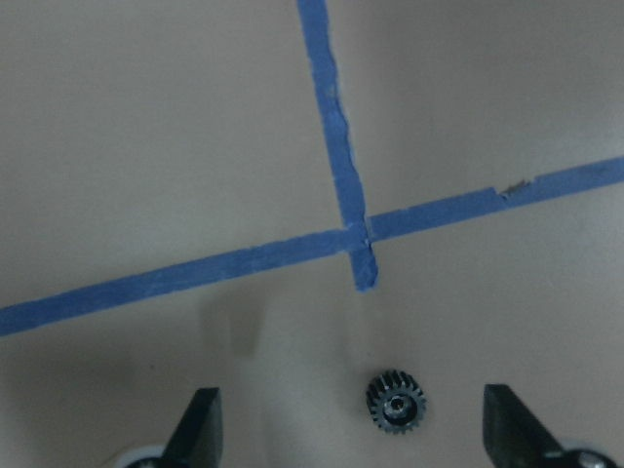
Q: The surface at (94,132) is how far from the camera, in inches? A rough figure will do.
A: 6
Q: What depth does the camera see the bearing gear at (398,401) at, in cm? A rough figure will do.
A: 18
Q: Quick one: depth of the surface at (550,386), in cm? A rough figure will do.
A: 19
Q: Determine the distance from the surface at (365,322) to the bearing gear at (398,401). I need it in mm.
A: 34
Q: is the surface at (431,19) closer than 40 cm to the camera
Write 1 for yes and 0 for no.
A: 1
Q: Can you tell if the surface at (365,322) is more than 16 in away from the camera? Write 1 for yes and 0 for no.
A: 0
